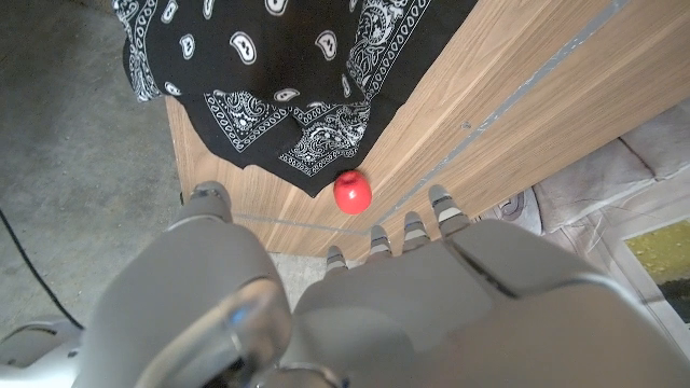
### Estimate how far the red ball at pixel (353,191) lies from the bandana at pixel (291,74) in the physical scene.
10.8 in

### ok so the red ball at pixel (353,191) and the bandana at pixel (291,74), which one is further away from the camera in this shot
the red ball

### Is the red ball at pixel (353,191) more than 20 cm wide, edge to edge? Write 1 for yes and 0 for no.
0

